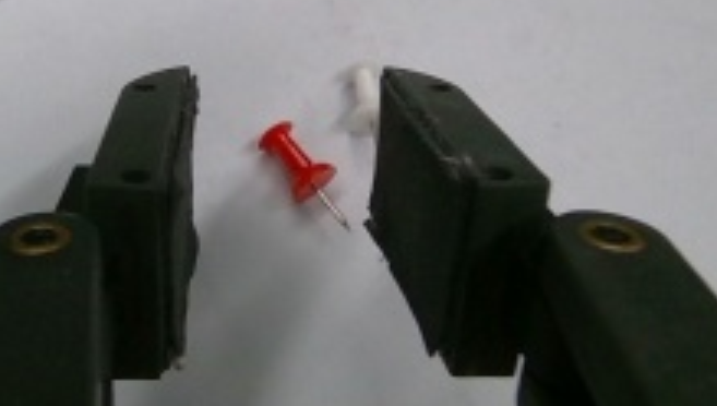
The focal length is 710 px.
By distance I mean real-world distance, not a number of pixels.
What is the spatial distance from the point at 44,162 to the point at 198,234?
1.14 inches

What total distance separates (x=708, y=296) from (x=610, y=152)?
0.307 ft

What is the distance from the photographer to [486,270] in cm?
8.1

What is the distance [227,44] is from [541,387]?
0.089m

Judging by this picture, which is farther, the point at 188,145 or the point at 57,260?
the point at 188,145

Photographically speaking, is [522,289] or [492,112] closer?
[522,289]

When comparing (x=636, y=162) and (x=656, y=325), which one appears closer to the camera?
(x=656, y=325)

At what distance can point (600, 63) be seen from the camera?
0.558 ft

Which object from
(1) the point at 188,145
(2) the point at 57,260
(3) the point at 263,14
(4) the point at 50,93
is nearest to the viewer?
(2) the point at 57,260

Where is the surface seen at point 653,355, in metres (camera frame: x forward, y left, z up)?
(0.062, -0.023, -0.012)

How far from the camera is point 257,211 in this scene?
12.5 centimetres

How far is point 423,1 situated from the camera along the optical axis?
0.160 meters

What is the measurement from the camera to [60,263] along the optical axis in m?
0.064

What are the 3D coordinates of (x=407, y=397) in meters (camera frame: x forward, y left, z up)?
(0.120, -0.007, -0.031)

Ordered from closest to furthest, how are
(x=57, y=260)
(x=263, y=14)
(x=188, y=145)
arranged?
(x=57, y=260), (x=188, y=145), (x=263, y=14)

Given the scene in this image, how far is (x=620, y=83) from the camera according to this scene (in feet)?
0.555

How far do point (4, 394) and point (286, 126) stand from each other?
8.5 centimetres

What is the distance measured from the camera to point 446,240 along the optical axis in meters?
0.082

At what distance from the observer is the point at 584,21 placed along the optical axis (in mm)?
175

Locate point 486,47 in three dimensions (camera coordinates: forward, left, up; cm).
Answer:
(16.0, -2.7, 3.4)

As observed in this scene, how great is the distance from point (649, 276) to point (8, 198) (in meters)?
0.092

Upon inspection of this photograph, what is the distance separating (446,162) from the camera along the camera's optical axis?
0.081 meters

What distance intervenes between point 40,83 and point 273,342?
0.201ft
